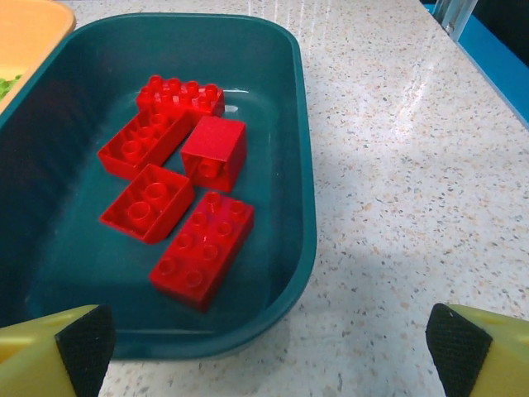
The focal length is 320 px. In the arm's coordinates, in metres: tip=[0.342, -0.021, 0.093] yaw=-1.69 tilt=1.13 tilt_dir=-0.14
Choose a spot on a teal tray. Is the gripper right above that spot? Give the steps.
Teal tray: at (64, 260)
Spot straight below the gripper: (268, 339)
Gap right in the picture ≈ -0.118 m
Gap up in the picture ≈ 0.060 m
Picture right, in the arm's axes = (cos(yaw), sin(yaw)) = (cos(-1.69), sin(-1.69)) = (-0.119, -0.993)
Picture up, in the arm's axes = (-sin(yaw), cos(yaw)) = (0.993, -0.119)
Move = gap right × picture right + gap up × picture up = -0.118 × (-0.119, -0.993) + 0.060 × (0.993, -0.119) = (0.074, 0.110) m
New position = tip + move = (0.342, -0.021) + (0.074, 0.110) = (0.416, 0.089) m
Length of the move = √(0.074² + 0.110²) = 0.133 m
Lined up (within 0.02 m)? 0.133 ≥ 0.02, so no
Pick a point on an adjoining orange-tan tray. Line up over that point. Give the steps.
Adjoining orange-tan tray: at (34, 25)
Spot straight below the gripper: (268, 339)
Gap right in the picture ≈ -0.194 m
Gap up in the picture ≈ 0.252 m
Picture right, in the arm's axes = (cos(yaw), sin(yaw)) = (cos(-1.69), sin(-1.69)) = (-0.119, -0.993)
Picture up, in the arm's axes = (-sin(yaw), cos(yaw)) = (0.993, -0.119)
Move = gap right × picture right + gap up × picture up = -0.194 × (-0.119, -0.993) + 0.252 × (0.993, -0.119) = (0.273, 0.163) m
New position = tip + move = (0.342, -0.021) + (0.273, 0.163) = (0.615, 0.142) m
Length of the move = √(0.273² + 0.163²) = 0.318 m
Lined up to begin with (within 0.02 m)? 0.318 ≥ 0.02, so no
